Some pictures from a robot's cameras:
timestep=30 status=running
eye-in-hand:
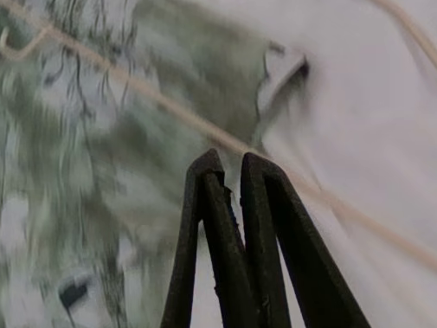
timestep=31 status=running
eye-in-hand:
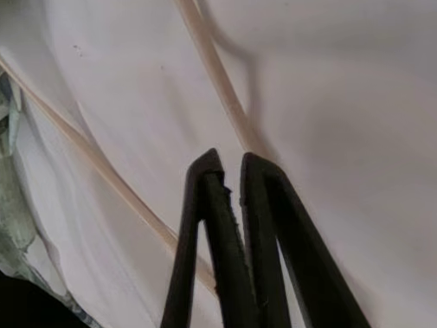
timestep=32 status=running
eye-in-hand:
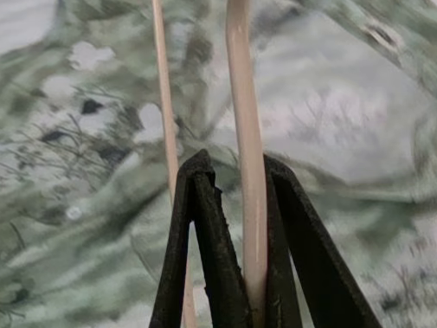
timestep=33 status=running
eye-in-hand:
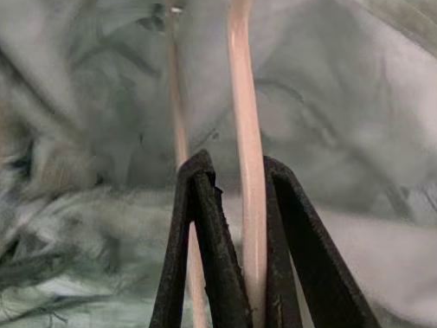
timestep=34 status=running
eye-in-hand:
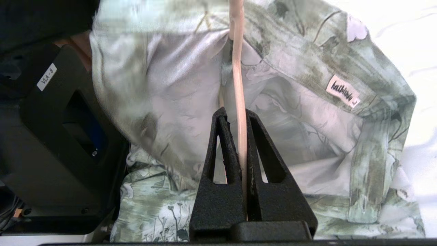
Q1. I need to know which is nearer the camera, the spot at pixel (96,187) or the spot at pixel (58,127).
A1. spot at pixel (58,127)

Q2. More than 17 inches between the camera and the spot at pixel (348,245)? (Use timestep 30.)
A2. No

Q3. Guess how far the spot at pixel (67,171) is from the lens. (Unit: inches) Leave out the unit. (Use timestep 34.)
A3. 11.7

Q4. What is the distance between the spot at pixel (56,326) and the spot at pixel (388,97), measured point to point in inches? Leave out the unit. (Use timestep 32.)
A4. 11.9

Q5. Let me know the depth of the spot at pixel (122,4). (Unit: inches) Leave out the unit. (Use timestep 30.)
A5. 12.1

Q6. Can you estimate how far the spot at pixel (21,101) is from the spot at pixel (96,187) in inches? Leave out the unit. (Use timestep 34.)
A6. 7.6

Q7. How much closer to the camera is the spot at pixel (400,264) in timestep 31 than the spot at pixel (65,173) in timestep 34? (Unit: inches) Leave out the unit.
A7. 6.0

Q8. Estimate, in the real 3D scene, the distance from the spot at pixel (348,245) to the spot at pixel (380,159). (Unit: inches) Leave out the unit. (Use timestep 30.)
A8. 1.8

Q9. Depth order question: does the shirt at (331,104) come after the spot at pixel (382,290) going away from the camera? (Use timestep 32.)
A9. Yes

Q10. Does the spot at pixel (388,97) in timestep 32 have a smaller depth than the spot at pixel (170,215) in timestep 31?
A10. No

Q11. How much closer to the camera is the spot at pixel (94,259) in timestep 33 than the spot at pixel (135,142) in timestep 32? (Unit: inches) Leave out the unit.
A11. 4.7

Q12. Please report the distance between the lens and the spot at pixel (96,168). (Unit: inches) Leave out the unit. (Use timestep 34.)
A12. 14.6

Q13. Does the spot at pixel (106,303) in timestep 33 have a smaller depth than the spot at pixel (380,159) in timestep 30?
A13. No

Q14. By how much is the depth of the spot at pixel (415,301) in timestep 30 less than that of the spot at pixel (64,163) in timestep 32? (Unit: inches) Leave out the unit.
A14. 8.0

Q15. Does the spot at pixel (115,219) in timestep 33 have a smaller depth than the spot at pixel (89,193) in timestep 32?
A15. Yes

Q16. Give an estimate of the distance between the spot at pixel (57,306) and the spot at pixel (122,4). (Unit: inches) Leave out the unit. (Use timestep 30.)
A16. 6.9

